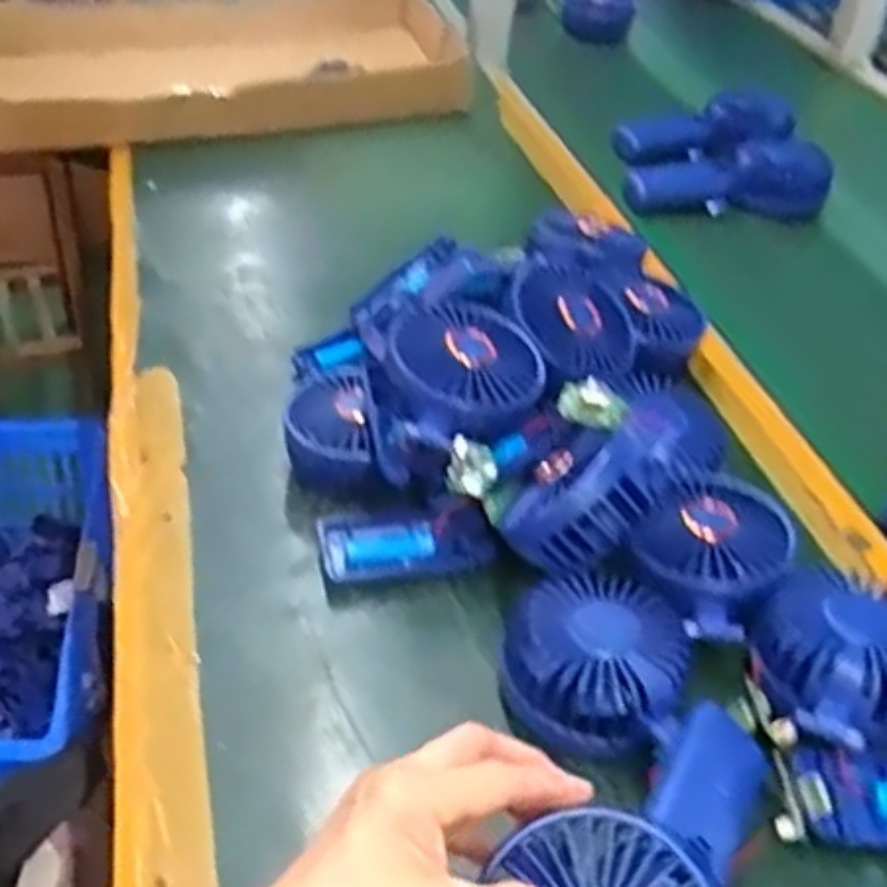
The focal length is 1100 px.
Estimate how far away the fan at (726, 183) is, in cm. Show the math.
Opposite edges: (624, 179), (833, 179)
Actual span ≈ 18.6 cm
Span in the image = 833 - 624 = 209 px
Depth = focal length * actual span / span in the image = 1100 * 18.6 / 209 = 97.9 cm
